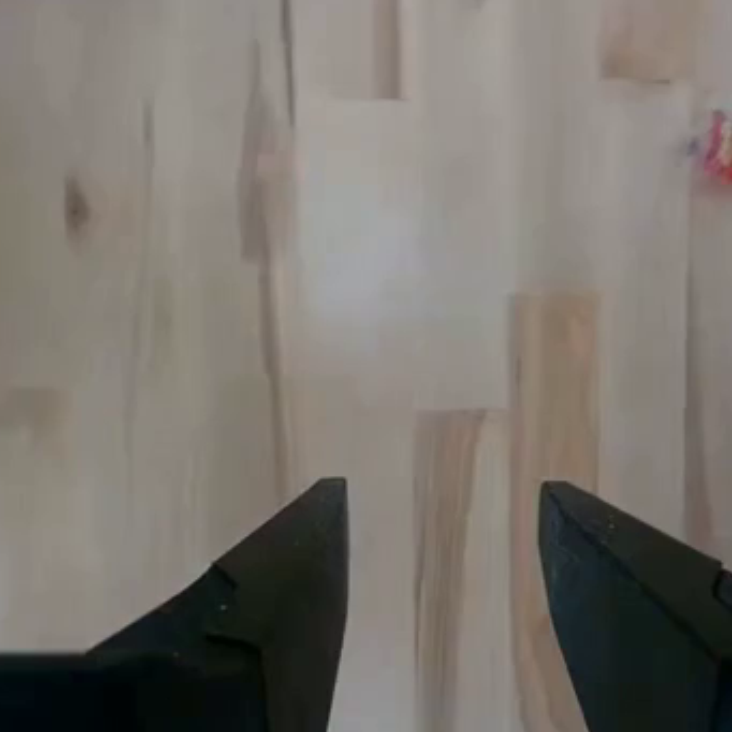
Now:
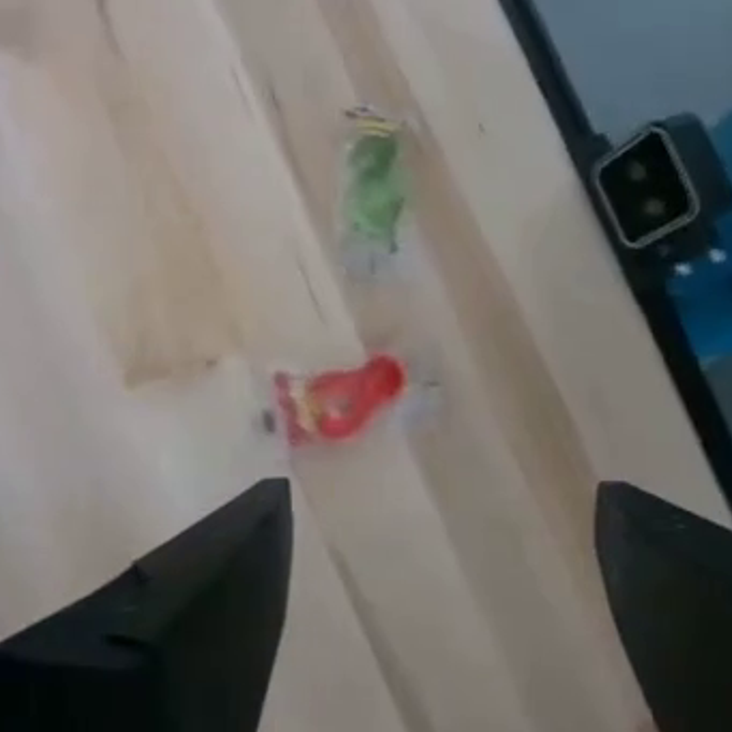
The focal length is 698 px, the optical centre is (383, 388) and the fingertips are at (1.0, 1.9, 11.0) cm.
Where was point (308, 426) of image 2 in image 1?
[724, 161]
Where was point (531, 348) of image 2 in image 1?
out of view
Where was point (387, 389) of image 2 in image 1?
out of view
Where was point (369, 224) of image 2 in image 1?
out of view
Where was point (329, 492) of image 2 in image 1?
[708, 224]
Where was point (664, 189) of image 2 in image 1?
out of view
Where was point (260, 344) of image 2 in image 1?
[706, 79]
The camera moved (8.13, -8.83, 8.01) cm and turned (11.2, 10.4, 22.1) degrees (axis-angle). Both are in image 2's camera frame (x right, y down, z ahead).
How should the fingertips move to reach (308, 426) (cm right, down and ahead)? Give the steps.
Same point in image 1: (724, 161)
Lens distortion: small
Corrected for the turn = (724, 161) rotated by (-11.2, -10.4, -22.1) degrees = (496, 235)
Shift in y = 235 - 426 = -191 px
Pixels from centre = 235 - 388 = -153 px
Depth = (focal length * move down - pixels from centre * move ahead) / shift = (698 * (-8.83) - (-153) * 8.01) / (-191) = (-6163.34 - (-1225.53)) / (-191) = -4937.81 / (-191) = 25.9 cm
Right of the camera = (x - centre x) * depth / focal length = (308 - 383) * 25.9 / 698 = -2.8 cm
Down from the camera = (y - centre y) * depth / focal length = (426 - 388) * 25.9 / 698 = 1.4 cm
From the fingertips = (right, down, depth) - fingertips = (-2.8, 1.4, 25.9) - (1.0, 1.9, 11.0) = (-3.8, -0.5, 14.9) cm
Between the fingers? no
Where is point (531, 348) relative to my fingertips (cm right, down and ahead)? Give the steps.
Same point in image 1: out of view, so can't triangulate
Depth: about 30.7 cm
Right of the camera = (x - centre x) * depth / focal length = (531 - 383) * 30.7 / 698 = 6.5 cm
Down from the camera = (y - centre y) * depth / focal length = (348 - 388) * 30.7 / 698 = -1.8 cm
From the fingertips = (right, down, depth) - fingertips = (6.5, -1.8, 30.7) - (1.0, 1.9, 11.0) = (5.5, -3.7, 19.7) cm
Between the fingers? no
